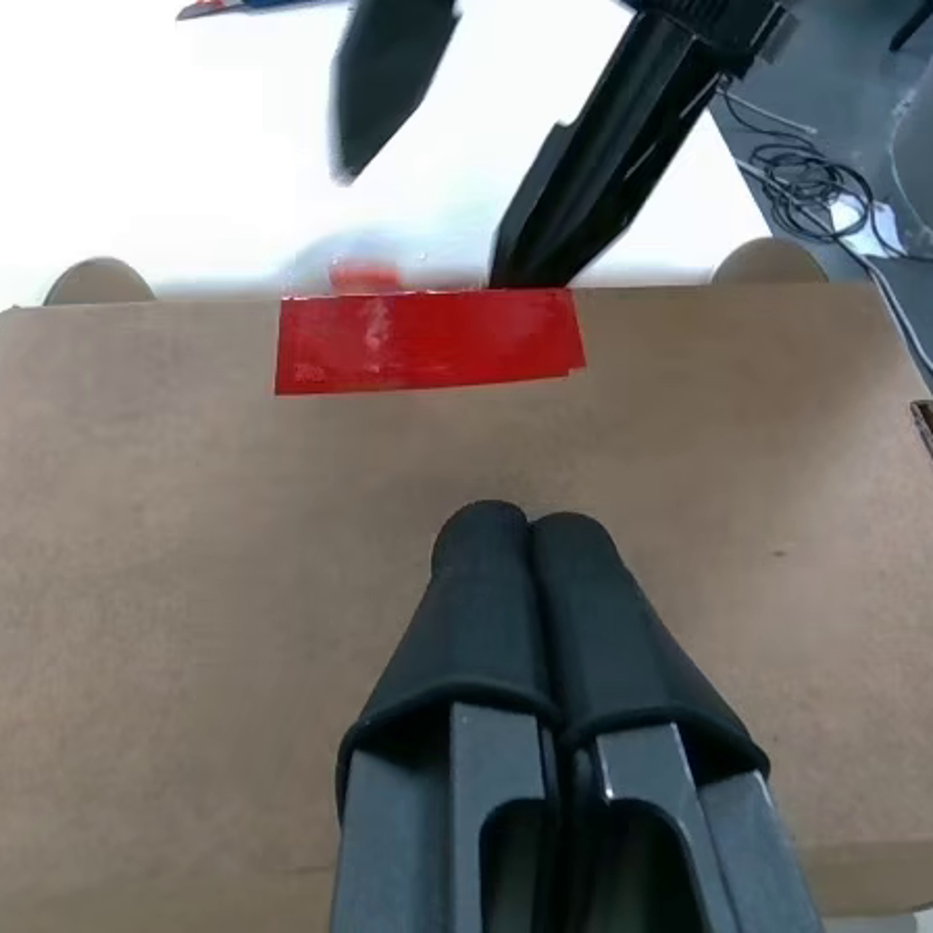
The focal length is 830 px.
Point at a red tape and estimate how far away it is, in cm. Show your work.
Position in the image: (423, 338)
Edge pixels: (277, 348), (577, 332)
Apparent size = √((577 − 277)² + (348 − 332)²) = 300 px
Physical size ≈ 5.1 cm
Depth = focal length × physical size ÷ apparent size = 830 × 5.1 ÷ 300 = 14.1 cm
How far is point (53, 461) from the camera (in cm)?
12.4
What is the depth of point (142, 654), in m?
0.106
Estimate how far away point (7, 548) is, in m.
0.116
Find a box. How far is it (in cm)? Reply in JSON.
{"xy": [155, 592], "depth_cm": 11.0}
